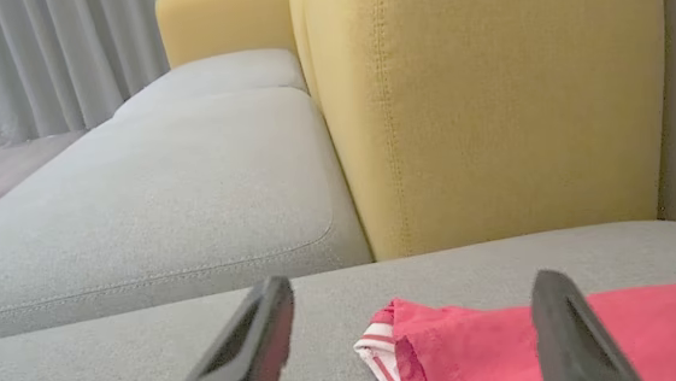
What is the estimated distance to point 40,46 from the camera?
145.16 inches

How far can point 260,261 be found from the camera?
0.640 meters

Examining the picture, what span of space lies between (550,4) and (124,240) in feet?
1.657

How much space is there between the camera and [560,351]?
0.269 feet

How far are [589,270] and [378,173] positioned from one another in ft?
0.862

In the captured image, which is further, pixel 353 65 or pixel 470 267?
pixel 353 65

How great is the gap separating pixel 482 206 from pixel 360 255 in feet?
0.559

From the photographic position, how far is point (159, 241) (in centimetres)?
67.3

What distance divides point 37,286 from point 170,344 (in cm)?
31.7

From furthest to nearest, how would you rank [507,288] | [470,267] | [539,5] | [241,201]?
[241,201]
[539,5]
[470,267]
[507,288]

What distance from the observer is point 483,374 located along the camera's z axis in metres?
0.263

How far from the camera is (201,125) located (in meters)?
1.151

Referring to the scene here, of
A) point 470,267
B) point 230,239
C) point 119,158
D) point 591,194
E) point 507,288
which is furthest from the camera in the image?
point 119,158

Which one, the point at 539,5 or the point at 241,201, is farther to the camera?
the point at 241,201

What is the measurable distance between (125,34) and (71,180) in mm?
3074

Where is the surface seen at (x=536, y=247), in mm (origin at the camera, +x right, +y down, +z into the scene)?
(159, 46, 461)

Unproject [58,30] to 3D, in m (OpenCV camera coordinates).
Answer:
(-1.590, -0.906, 3.681)

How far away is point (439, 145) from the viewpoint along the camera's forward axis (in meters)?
0.563

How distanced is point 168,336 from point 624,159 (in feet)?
1.512

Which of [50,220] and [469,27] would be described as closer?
[469,27]

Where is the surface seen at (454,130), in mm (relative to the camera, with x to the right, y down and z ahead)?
(110, -56, 558)

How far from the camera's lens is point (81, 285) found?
0.638 m

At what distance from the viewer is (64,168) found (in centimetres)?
105.2
